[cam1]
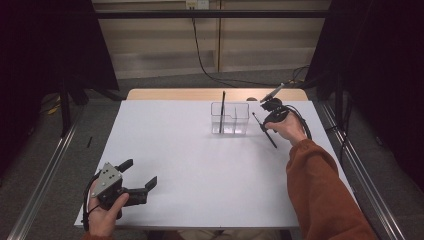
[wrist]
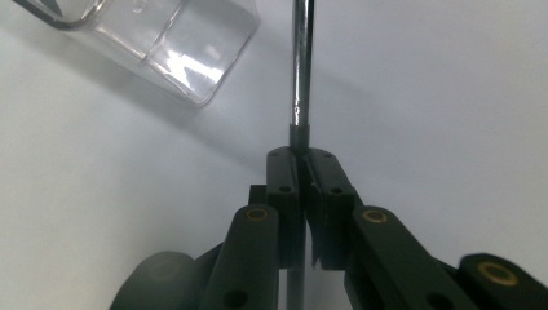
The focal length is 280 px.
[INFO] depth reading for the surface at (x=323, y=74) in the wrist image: 5.6 inches
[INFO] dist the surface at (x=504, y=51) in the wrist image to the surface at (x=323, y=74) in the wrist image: 3.5 inches
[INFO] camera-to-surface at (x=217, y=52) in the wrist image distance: 5.7 inches
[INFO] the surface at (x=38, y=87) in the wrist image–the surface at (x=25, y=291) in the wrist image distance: 4.3 inches
